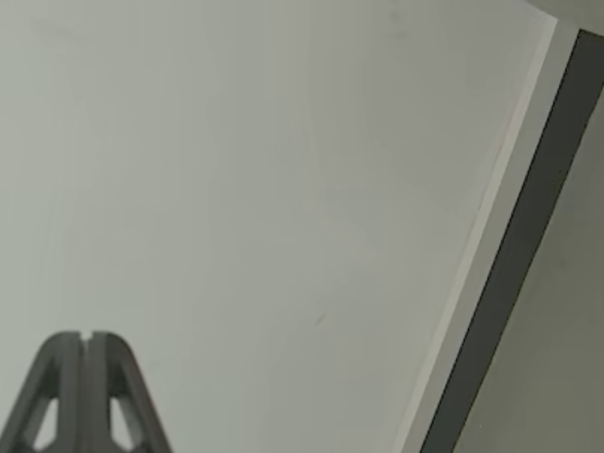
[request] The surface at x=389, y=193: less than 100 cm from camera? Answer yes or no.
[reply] Yes.
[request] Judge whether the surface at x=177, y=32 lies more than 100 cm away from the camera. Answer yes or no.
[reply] No.
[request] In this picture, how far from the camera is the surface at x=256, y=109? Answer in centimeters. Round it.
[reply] 66 cm from the camera.
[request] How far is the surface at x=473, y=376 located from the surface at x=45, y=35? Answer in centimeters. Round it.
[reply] Close to 56 cm.
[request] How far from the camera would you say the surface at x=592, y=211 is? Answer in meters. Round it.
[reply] It's 0.75 m away.
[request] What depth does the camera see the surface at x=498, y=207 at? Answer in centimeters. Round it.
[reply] About 76 cm.
